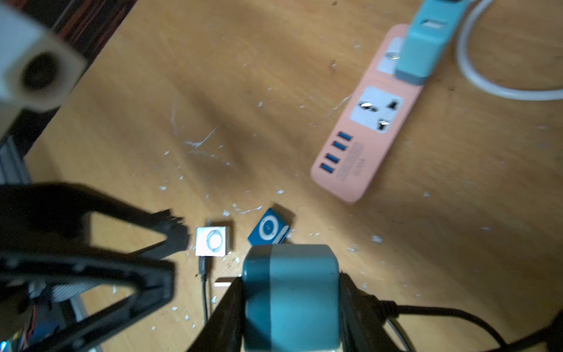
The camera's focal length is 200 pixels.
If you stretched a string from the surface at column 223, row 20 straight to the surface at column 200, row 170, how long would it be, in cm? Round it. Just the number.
21
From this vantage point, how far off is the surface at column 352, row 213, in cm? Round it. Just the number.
19
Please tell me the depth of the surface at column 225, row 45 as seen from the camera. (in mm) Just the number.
283
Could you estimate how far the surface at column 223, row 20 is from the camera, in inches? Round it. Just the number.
12
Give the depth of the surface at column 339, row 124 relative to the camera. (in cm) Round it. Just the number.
18
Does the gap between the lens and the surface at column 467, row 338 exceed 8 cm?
yes
